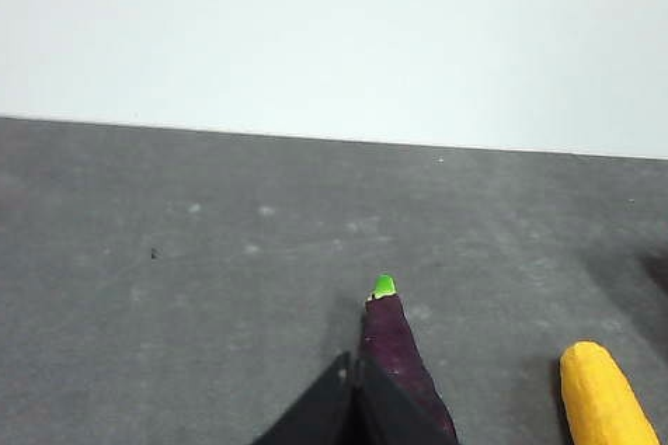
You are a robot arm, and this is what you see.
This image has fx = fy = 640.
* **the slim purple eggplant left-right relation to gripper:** Right
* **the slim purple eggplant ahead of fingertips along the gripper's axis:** 23.2 cm
